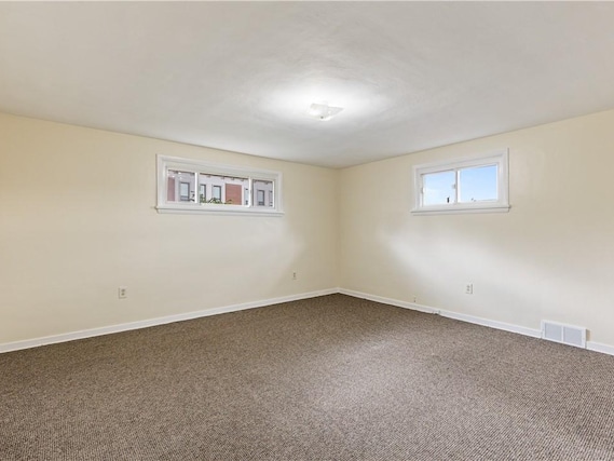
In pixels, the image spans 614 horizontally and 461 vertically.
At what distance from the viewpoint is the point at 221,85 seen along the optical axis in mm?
2614

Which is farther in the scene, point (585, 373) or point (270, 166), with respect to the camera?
point (270, 166)

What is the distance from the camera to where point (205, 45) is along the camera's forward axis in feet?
6.71

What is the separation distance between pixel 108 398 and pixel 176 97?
7.86ft

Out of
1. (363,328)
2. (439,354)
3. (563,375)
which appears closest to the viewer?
(563,375)

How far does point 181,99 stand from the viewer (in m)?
2.89

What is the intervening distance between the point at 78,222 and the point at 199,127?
1675mm

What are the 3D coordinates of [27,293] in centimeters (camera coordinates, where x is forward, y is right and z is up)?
(335, -281, -63)

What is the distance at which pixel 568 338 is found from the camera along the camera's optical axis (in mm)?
3340

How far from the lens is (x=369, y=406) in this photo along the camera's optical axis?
221 centimetres

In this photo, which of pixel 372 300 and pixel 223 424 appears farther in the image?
pixel 372 300

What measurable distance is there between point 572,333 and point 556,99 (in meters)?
2.29

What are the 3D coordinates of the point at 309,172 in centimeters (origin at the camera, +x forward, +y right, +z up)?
(571, 4, 101)

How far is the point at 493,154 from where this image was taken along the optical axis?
396 centimetres

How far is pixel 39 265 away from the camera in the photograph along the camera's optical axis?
11.2 feet

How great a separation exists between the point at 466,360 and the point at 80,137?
14.9 feet

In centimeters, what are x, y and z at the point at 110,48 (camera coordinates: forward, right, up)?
(208, -123, 114)

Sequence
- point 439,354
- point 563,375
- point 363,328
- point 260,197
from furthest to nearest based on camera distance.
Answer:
point 260,197, point 363,328, point 439,354, point 563,375

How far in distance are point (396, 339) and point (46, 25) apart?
148 inches

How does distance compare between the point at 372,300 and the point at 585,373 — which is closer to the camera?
the point at 585,373

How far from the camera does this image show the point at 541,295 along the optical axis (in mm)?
3570

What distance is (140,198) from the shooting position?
4044mm

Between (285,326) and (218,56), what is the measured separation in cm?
299
